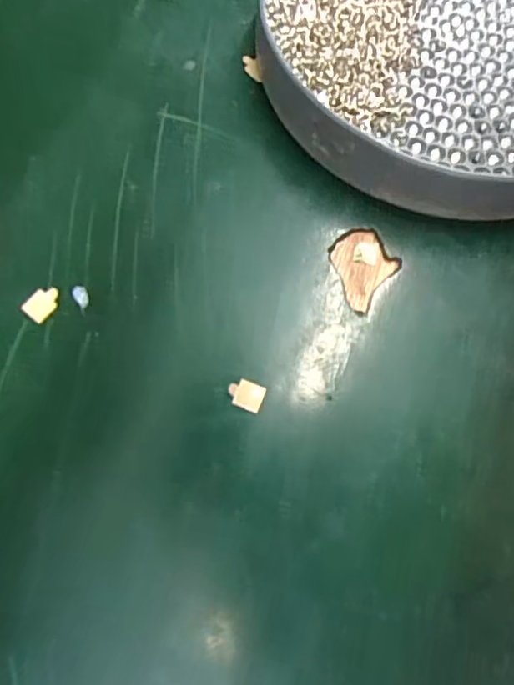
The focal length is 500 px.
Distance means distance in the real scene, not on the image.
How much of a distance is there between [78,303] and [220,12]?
10.1 centimetres

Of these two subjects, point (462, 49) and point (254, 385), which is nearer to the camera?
point (254, 385)

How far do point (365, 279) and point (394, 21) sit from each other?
76 millimetres

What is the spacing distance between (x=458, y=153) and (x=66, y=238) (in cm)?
10.2

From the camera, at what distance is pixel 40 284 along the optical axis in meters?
0.121

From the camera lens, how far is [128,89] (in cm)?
14.0

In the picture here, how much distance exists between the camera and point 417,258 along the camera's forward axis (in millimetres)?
129

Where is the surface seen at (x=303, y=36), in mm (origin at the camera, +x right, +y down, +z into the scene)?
(12, -82, 133)

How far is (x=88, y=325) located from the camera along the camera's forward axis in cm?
12.0

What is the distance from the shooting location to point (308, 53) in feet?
0.435

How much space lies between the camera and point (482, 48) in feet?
0.458

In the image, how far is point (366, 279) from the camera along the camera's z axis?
0.128 metres

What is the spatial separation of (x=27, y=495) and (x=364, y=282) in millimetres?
94

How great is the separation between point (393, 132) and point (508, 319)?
56 mm

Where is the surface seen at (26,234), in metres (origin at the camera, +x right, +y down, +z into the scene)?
(-0.058, -0.027, 0.124)

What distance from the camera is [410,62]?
0.136 meters

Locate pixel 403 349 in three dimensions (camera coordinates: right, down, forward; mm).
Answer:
(35, 2, 120)

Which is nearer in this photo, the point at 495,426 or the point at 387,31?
the point at 495,426

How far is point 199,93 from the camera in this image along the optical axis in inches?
5.58

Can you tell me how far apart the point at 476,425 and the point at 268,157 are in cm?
8.7

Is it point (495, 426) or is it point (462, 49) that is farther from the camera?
point (462, 49)
